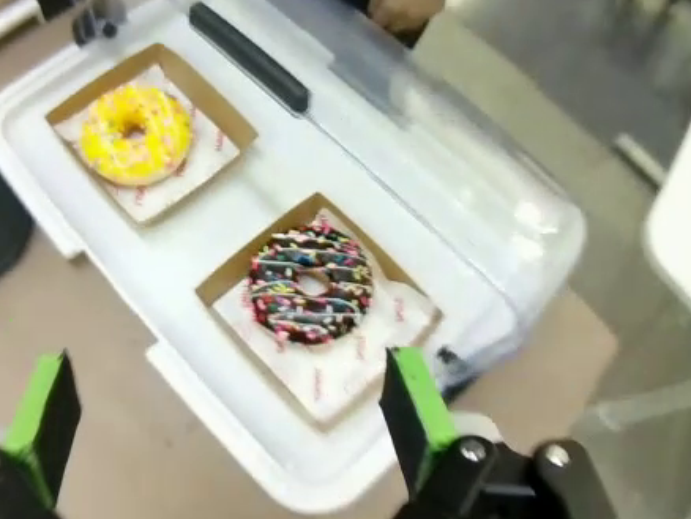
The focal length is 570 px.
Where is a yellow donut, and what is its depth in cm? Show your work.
Position in the image: (136, 130)
Endpoints: (82, 135), (191, 135)
Span in the image = 191 - 82 = 109 px
Actual span ≈ 9.2 cm
Depth = focal length · actual span / span in the image = 570 · 9.2 / 109 = 48.1 cm
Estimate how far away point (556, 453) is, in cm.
9.1
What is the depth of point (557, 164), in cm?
147.6
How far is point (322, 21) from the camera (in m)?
0.334
